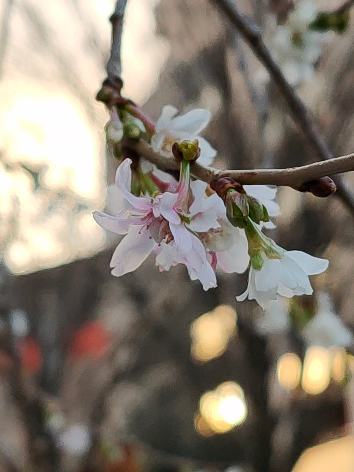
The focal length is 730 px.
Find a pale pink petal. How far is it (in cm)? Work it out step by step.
Position in the image: (126, 186)
Opposite edges: (119, 165), (141, 209)
Apparent span = sqrt((141 - 119)^2 + (209 - 165)^2) = 49 px
Actual span: about 1.2 cm
Depth = focal length * actual span / apparent span = 730 * 1.2 / 49 = 17.9 cm
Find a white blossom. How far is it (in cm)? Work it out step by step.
Position in the image: (157, 230)
Opposite edges: (94, 212), (214, 273)
Apparent span = sqrt((214 - 94)^2 + (273 - 212)^2) = 135 px
Actual span: about 3.3 cm
Depth = focal length * actual span / apparent span = 730 * 3.3 / 135 = 17.8 cm
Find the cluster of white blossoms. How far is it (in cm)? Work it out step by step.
Position in the image: (199, 219)
Opposite edges: (106, 130), (310, 292)
Apparent span = sqrt((310 - 106)^2 + (292 - 130)^2) = 260 px
Actual span: about 6.6 cm
Depth = focal length * actual span / apparent span = 730 * 6.6 / 260 = 18.5 cm
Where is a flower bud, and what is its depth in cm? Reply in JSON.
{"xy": [236, 208], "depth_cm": 17.3}
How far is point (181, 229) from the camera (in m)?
0.18
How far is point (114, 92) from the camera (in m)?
0.21
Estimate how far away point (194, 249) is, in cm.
17.9
